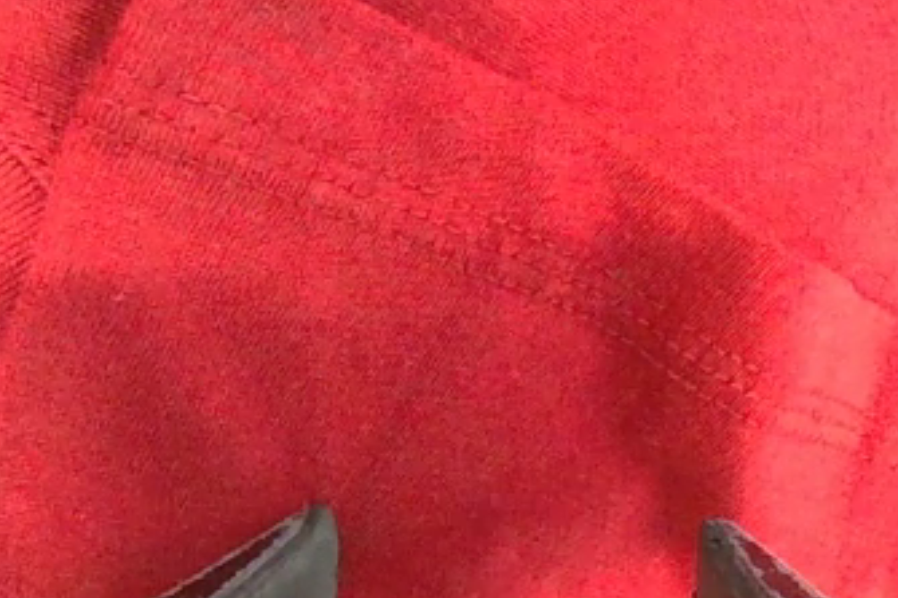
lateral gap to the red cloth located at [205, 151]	left: 3.4 cm
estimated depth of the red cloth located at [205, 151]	12.2 cm
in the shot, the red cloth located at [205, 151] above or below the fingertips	above
